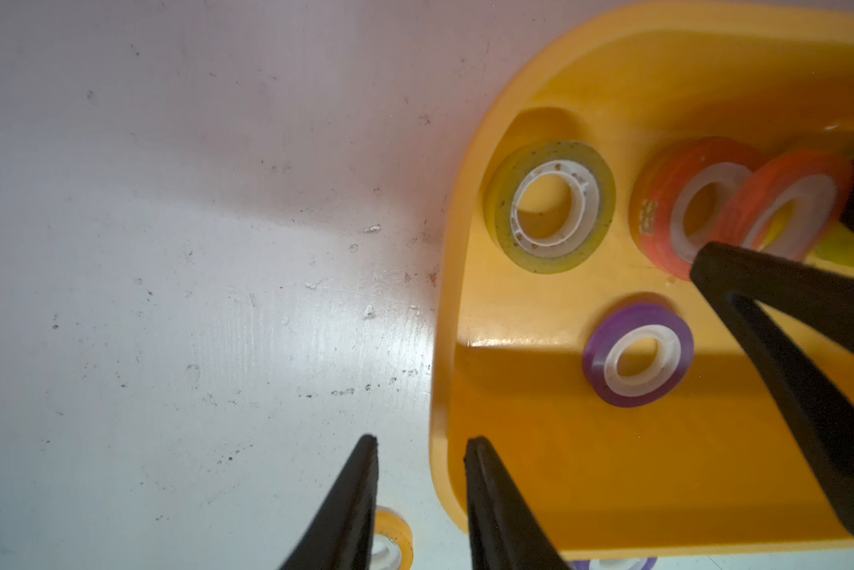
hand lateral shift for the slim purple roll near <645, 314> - Right 11.0 centimeters.
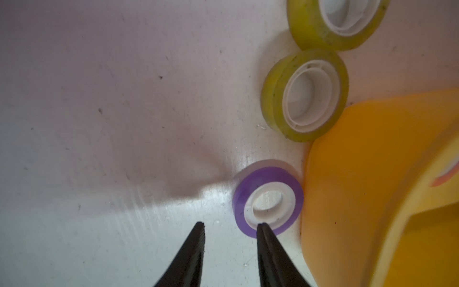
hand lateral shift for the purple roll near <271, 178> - Right 2.9 centimeters.
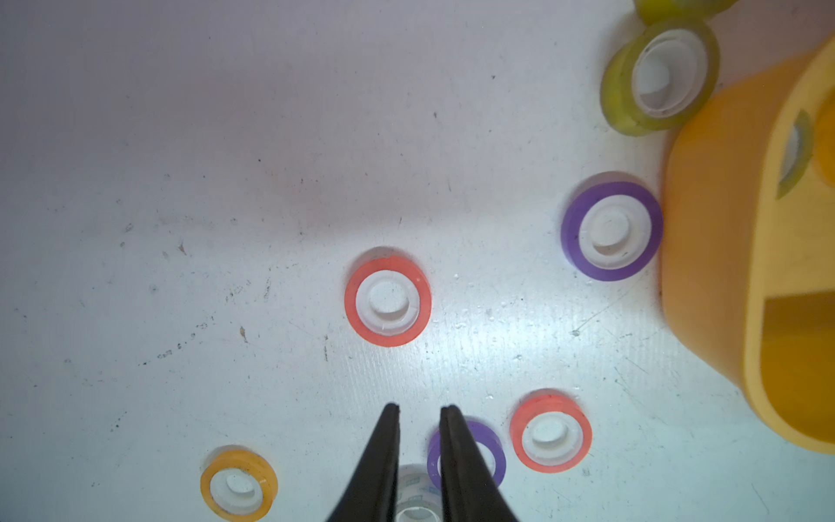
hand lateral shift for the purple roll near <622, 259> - Right 12.0 centimeters.
